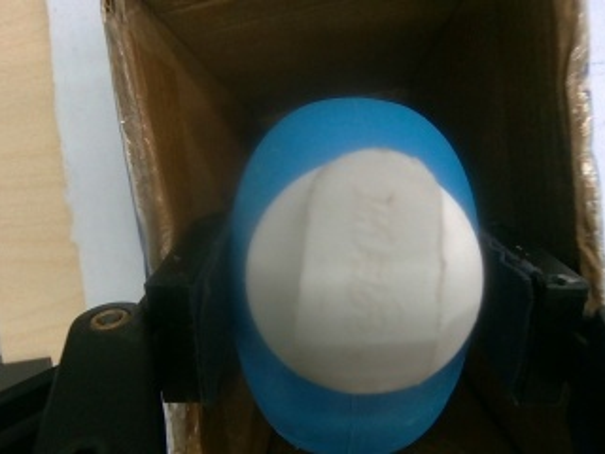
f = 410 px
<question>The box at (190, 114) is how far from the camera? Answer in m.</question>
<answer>Its depth is about 0.122 m.</answer>
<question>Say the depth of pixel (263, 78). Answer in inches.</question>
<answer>Approximately 6.6 in.</answer>
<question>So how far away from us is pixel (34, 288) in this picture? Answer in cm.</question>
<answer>The camera is 29.1 cm from pixel (34, 288).</answer>
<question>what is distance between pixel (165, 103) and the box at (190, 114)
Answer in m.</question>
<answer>Straight line: 0.017 m.</answer>
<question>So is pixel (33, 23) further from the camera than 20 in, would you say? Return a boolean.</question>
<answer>false</answer>
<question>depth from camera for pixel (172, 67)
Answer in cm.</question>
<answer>Depth: 11.3 cm.</answer>
